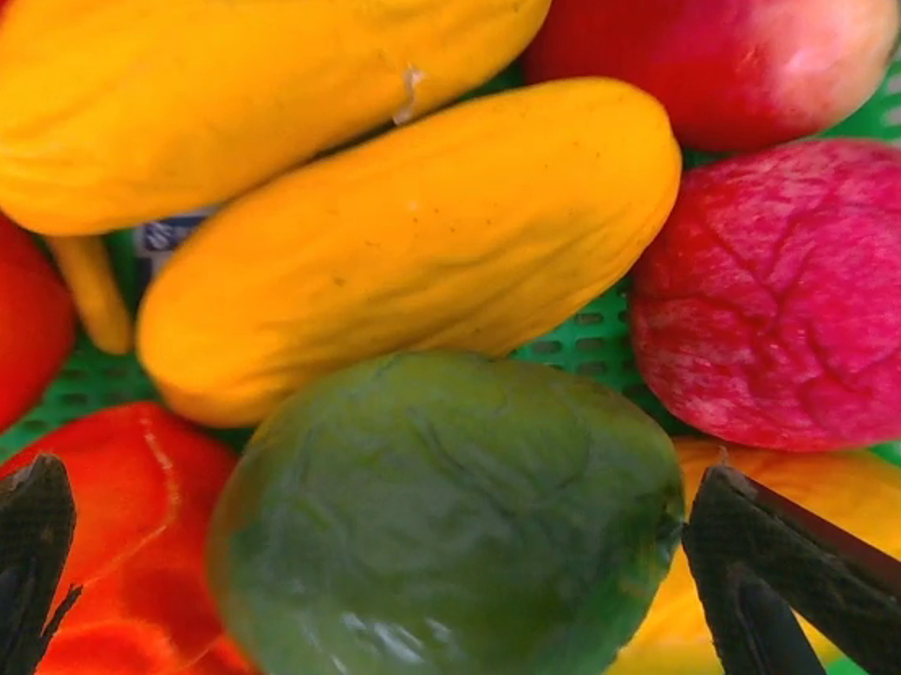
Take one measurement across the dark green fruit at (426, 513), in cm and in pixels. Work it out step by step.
Actual span ≈ 7.3 cm
Edges: (215, 513), (682, 513)
Span in the image = 682 - 215 = 467 px
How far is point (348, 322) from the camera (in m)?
0.120
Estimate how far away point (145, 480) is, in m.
0.123
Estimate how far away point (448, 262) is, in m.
0.117
